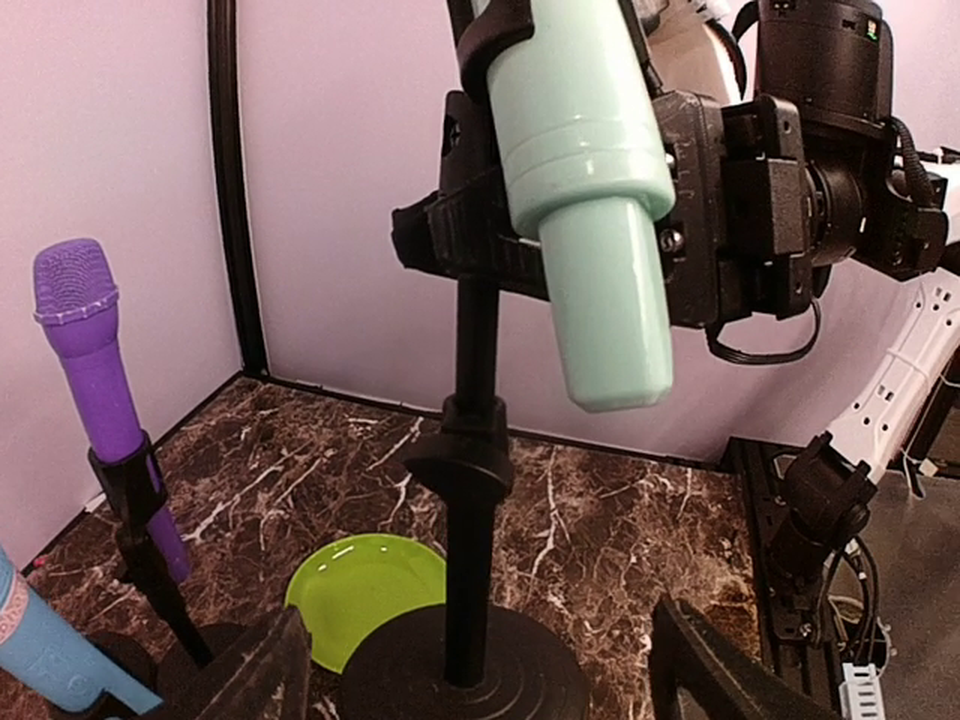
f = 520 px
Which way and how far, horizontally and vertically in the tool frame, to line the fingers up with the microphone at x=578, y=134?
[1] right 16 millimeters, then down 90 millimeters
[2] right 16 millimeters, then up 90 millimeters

2

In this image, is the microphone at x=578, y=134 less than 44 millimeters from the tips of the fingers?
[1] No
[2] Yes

1

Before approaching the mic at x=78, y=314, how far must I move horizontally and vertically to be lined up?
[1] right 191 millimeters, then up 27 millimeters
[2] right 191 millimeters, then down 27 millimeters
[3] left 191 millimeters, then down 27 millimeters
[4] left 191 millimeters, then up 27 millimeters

4

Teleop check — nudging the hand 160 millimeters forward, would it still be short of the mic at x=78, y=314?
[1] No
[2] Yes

1

